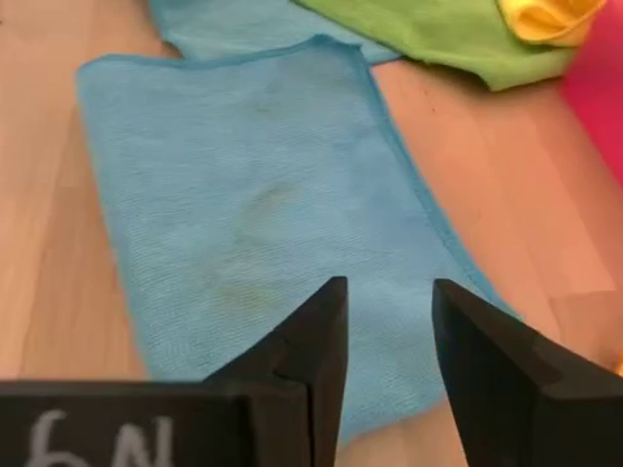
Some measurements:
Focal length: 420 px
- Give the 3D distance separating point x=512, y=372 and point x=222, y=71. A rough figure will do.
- About 239 mm
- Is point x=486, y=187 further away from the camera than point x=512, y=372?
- Yep
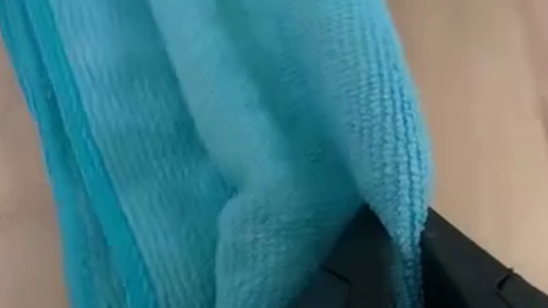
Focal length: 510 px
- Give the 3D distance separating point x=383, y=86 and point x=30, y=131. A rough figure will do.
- About 82 mm
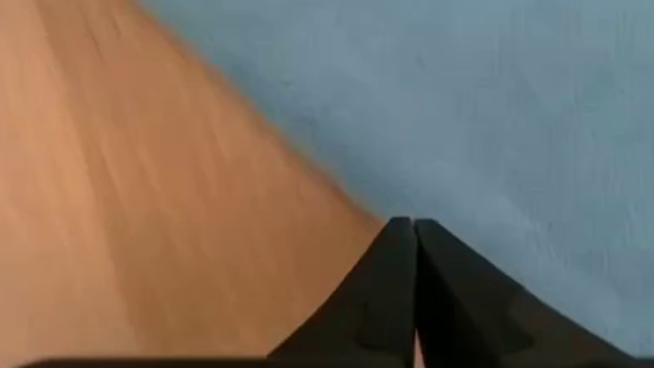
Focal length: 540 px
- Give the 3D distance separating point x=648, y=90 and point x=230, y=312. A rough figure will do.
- About 121 mm
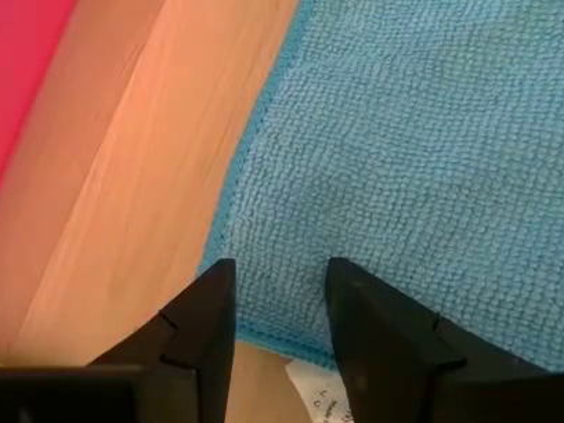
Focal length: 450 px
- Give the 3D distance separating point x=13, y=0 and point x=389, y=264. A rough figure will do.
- About 159 mm
